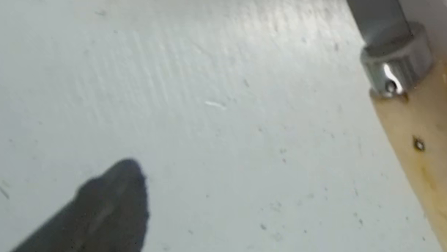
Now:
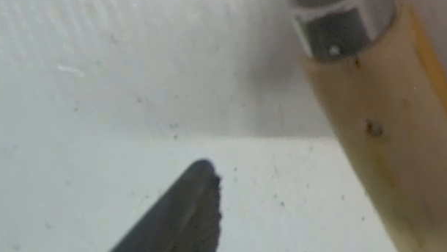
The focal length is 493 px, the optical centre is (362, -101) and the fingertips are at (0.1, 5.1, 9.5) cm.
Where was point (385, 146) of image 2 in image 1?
[426, 157]
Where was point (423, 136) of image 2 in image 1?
out of view
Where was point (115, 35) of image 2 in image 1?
[247, 80]
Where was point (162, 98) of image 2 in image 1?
[276, 129]
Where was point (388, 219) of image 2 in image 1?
[431, 216]
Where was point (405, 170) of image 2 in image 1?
[443, 177]
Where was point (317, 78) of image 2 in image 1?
[379, 108]
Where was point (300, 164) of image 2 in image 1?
[373, 187]
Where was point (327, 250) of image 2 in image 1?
out of view
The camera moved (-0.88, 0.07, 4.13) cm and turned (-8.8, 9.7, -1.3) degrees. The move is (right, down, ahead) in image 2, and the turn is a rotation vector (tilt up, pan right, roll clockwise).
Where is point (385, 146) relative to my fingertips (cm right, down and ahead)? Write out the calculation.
In image 1: (426, 157)
Lens distortion: small, but non-square pixels can throw off triangulation
Estimated depth ~ 7.8 cm
Right of the camera ~ 0.3 cm
Down from the camera ~ 3.6 cm
From the fingertips = (right, down, depth) - fingertips = (0.3, 3.6, 7.8) - (0.1, 5.1, 9.5) = (0.2, -1.5, -1.7) cm
Between the fingers? no
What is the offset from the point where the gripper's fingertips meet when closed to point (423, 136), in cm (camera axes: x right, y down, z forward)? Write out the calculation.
In image 1: out of view, so can't triangulate
Estimated depth ~ 7.8 cm
Right of the camera ~ 1.0 cm
Down from the camera ~ 3.5 cm
From the fingertips = (right, down, depth) - fingertips = (1.0, 3.5, 7.8) - (0.1, 5.1, 9.5) = (0.9, -1.6, -1.7) cm
Between the fingers? no
